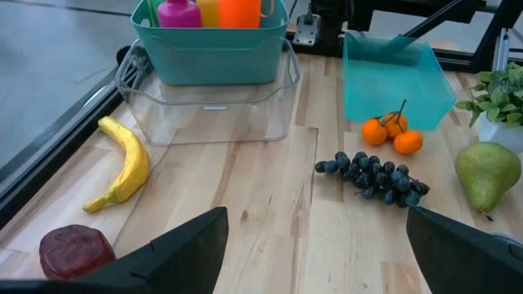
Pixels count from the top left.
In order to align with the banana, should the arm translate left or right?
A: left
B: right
A: left

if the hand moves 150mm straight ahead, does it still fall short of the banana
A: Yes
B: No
A: Yes

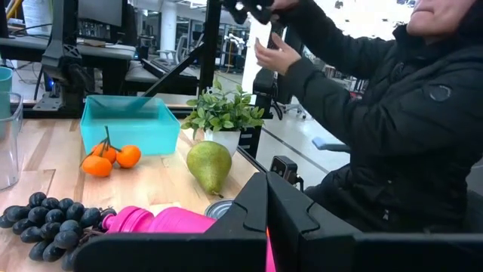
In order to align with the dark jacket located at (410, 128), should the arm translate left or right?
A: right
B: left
A: right

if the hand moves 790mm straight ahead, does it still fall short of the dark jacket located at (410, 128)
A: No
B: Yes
A: No

